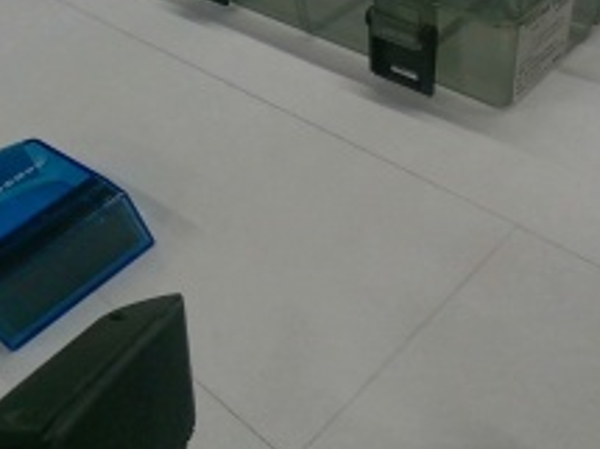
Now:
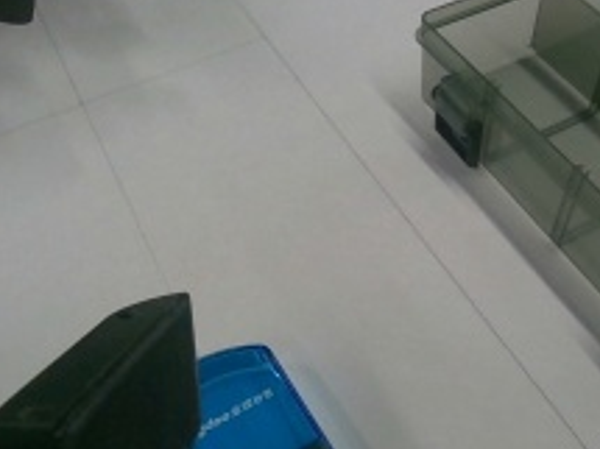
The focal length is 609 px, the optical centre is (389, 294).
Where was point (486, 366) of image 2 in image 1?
[263, 124]
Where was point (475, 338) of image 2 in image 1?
[250, 110]
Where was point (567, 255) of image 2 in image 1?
[322, 36]
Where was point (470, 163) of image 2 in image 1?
[222, 2]
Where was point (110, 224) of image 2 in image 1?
out of view
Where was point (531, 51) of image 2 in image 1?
out of view
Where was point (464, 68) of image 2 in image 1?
out of view
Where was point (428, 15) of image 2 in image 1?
out of view
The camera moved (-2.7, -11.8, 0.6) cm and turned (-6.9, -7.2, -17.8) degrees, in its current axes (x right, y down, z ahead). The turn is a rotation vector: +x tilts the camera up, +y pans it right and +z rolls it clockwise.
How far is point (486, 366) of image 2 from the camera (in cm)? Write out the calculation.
Same point in image 1: (263, 124)
Lens distortion: small
Without the rotation = (263, 124) rotated by (6.9, 7.2, 17.8) degrees = (407, 26)
Shift in y = 26 - 366 = -340 px
Pixels from centre = 26 - 294 = -268 px
Depth = (focal length * move down - pixels from centre * move ahead) / shift = (609 * (-11.8) - (-268) * 0.6) / (-340) = (-7186.2 - (-160.8)) / (-340) = -7025.4 / (-340) = 20.7 cm
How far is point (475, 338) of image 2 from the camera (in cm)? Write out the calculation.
Same point in image 1: (250, 110)
Lens distortion: small
Without the rotation = (250, 110) rotated by (6.9, 7.2, 17.8) degrees = (399, 7)
Shift in y = 7 - 338 = -331 px
Pixels from centre = 7 - 294 = -287 px
Depth = (focal length * move down - pixels from centre * move ahead) / shift = (609 * (-11.8) - (-287) * 0.6) / (-331) = (-7186.2 - (-172.2)) / (-331) = -7014 / (-331) = 21.2 cm
